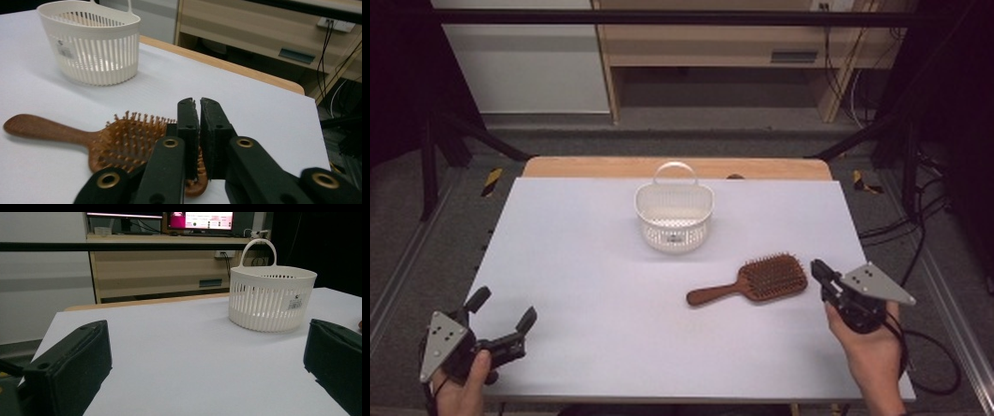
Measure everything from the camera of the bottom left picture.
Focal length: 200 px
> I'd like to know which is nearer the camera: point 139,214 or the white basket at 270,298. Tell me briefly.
That's the white basket at 270,298.
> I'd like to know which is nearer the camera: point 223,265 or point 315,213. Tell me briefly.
That's point 315,213.
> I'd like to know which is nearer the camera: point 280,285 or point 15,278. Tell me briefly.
That's point 280,285.
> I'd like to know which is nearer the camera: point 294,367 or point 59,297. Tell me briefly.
That's point 294,367.
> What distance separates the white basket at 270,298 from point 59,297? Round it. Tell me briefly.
About 136 centimeters, straight-line.
